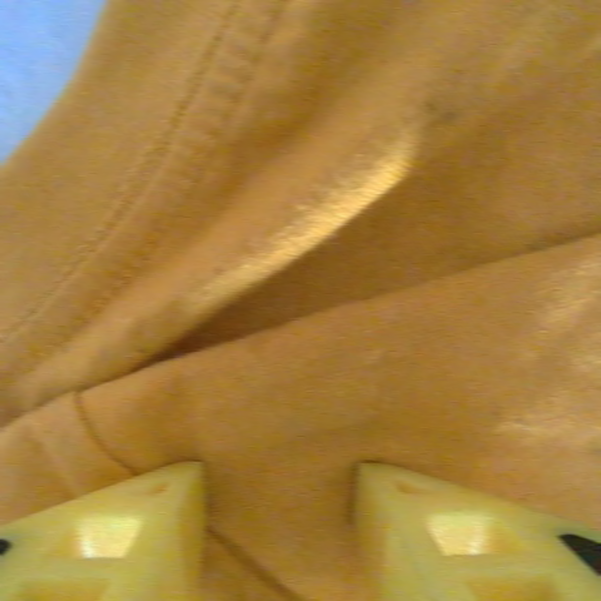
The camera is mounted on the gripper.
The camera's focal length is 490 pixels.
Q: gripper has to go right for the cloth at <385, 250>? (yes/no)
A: yes
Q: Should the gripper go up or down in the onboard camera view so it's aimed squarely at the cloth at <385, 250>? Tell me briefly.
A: Shift up.
